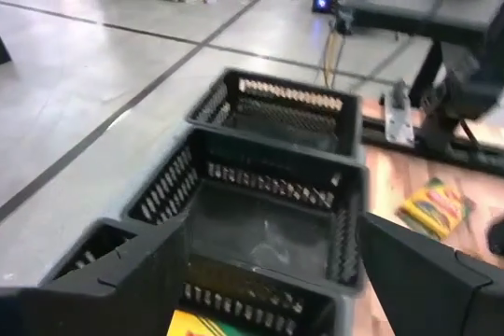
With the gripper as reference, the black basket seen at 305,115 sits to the right.
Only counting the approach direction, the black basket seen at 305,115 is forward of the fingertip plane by 25.0 cm.
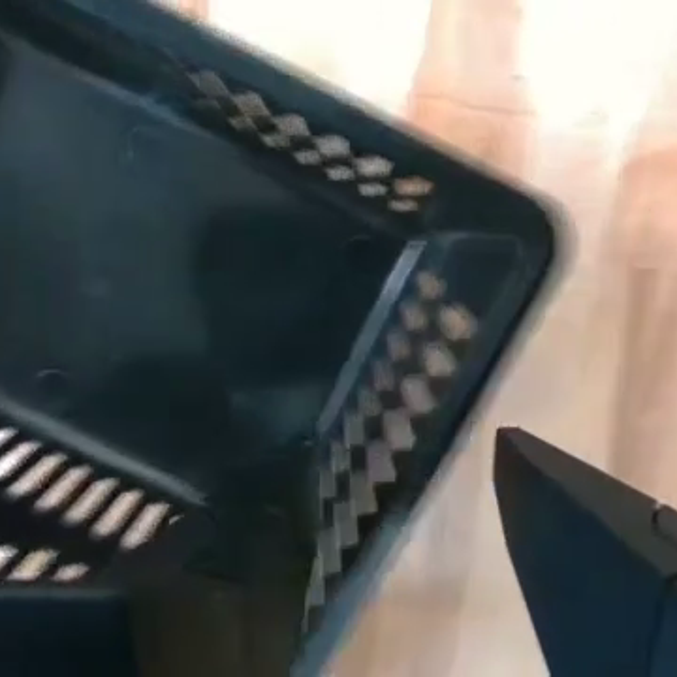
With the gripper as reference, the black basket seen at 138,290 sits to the left.
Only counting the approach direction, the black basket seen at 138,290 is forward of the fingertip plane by 3.2 cm.
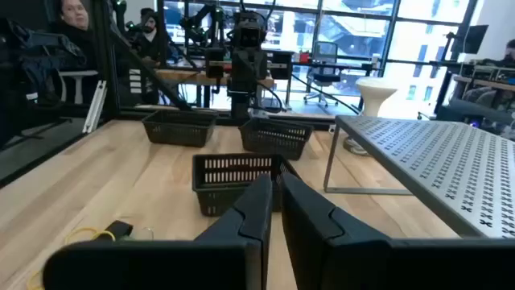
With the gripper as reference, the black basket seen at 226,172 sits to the left.
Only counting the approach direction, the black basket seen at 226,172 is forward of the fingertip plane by 32.0 cm.
